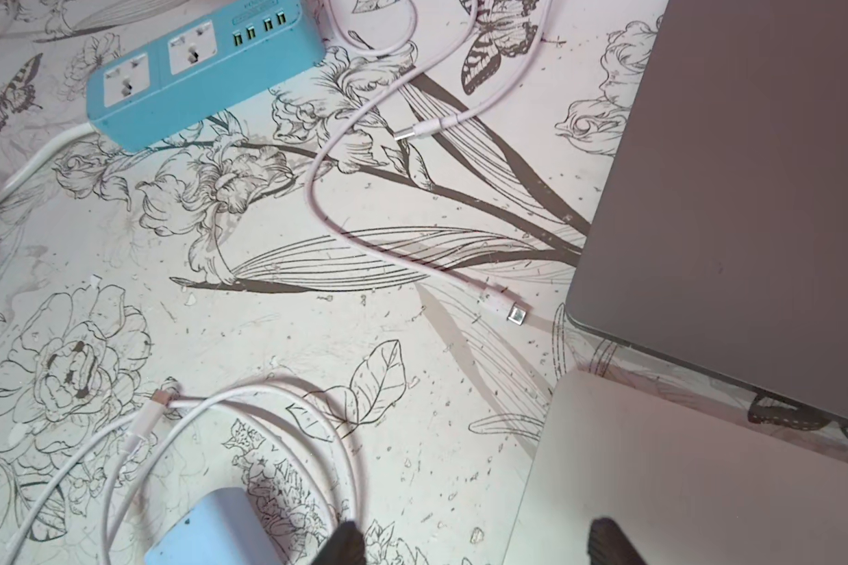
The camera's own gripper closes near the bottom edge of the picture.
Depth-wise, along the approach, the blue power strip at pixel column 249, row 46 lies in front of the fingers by 10 in.
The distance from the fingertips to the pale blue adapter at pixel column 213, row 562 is 6 in.
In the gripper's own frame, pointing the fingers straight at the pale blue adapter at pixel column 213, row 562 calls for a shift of 4 in to the left and 4 in down.
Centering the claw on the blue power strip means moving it 6 in to the left and 3 in up.
